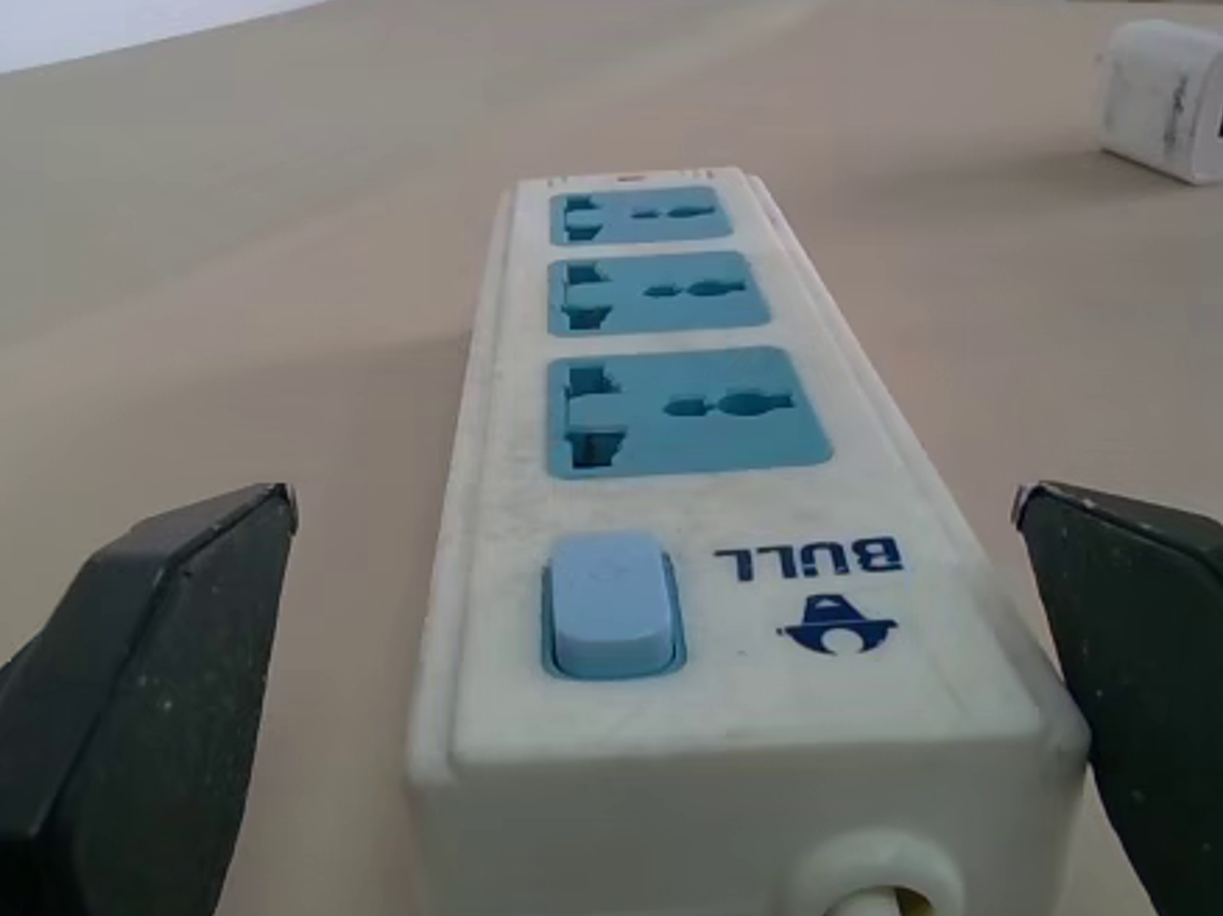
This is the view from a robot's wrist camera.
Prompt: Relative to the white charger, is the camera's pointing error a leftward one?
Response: yes

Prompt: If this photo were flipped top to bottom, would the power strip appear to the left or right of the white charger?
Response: left

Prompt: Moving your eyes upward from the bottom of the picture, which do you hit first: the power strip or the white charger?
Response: the power strip

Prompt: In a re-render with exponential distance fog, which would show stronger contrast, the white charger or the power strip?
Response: the power strip

